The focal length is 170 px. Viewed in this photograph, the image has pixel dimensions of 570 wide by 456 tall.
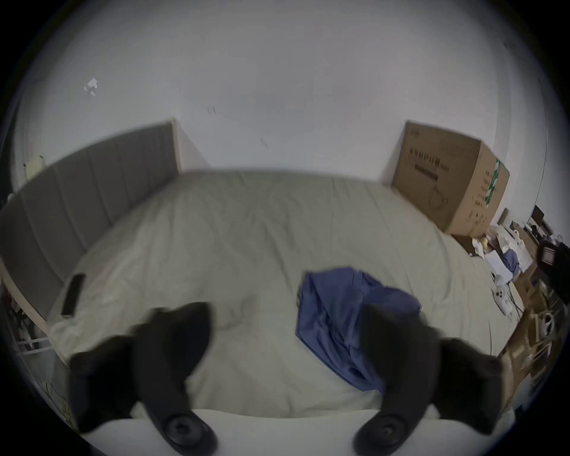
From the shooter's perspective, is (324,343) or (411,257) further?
(411,257)

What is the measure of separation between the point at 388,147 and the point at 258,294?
46.48 inches

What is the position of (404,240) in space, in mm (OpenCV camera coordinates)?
(421, 40, 502)

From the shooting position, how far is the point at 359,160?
3.254ft

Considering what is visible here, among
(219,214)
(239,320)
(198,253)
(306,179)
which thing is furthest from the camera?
(306,179)

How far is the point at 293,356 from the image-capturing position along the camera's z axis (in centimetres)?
21.9

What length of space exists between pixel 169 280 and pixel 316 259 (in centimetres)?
35.1

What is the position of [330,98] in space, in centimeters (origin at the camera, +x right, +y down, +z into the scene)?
(26.0, -75.6, 76.6)

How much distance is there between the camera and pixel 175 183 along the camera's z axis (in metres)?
0.79

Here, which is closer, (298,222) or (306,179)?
(298,222)

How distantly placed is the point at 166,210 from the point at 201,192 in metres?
0.18

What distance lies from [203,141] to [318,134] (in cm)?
72.2

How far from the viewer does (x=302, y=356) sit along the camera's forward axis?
22.0cm

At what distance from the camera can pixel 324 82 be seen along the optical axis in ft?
2.33

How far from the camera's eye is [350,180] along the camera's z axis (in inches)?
37.78

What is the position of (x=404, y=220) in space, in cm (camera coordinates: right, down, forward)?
(52.3, -3.8, 62.3)

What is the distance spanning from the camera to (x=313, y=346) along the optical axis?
234 millimetres

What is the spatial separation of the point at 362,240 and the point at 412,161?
2.634ft

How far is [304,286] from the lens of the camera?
1.093 feet

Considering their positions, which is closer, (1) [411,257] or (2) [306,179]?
(1) [411,257]

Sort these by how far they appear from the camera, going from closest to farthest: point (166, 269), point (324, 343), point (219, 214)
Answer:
point (324, 343)
point (166, 269)
point (219, 214)

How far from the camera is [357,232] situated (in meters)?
0.52

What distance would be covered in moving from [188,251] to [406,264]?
0.60 meters
